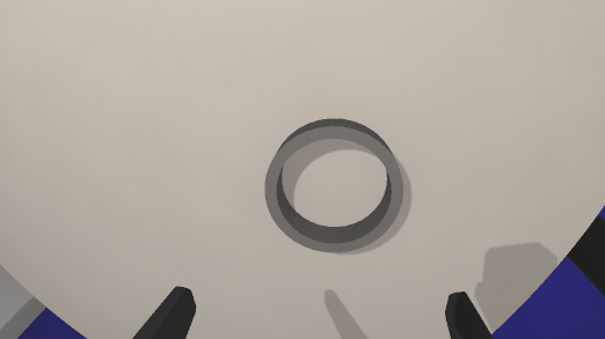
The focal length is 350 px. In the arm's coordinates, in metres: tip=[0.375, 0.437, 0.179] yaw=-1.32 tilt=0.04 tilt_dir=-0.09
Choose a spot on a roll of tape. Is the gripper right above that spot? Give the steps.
Roll of tape: at (325, 233)
Going straight down, the gripper lands at: (327, 176)
Offset right in the image ≈ -0.003 m
Offset up in the image ≈ -0.040 m
Image right, in the arm's axes = (cos(yaw), sin(yaw)) = (cos(-1.32), sin(-1.32)) = (0.248, -0.969)
Image up, in the arm's axes = (-sin(yaw), cos(yaw)) = (0.969, 0.248)
Move = offset right × image right + offset up × image up = -0.003 × (0.248, -0.969) + (-0.040) × (0.969, 0.248) = (-0.040, -0.007) m
Target = tip + move = (0.375, 0.437) + (-0.040, -0.007) = (0.335, 0.430) m
Length of the move = √((-0.040)² + (-0.007)²) = 0.041 m
Lined up (within 0.02 m)? 0.041 ≥ 0.02, so no
